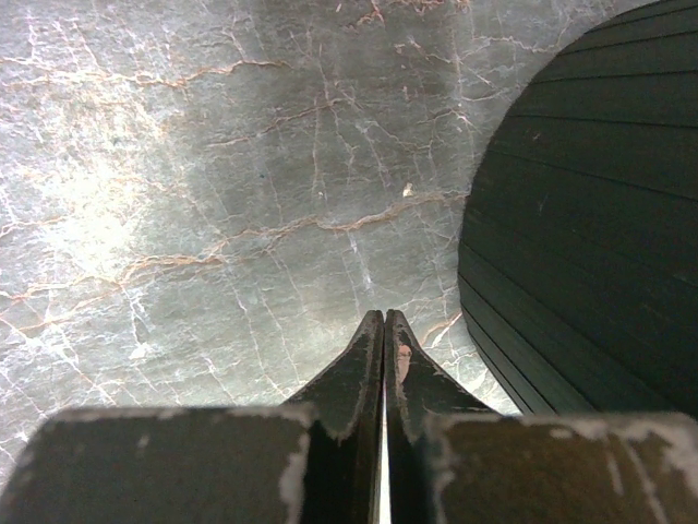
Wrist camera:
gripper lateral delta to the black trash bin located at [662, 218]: right 63 millimeters
